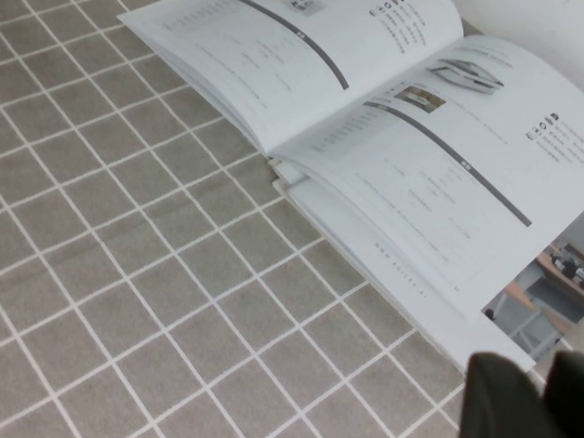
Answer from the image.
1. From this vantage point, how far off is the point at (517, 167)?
54.9 centimeters
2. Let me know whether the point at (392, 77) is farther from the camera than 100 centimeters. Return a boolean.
false
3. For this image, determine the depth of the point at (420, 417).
42.8 centimeters
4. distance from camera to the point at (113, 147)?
52.0 centimeters
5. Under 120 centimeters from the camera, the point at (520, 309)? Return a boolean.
true
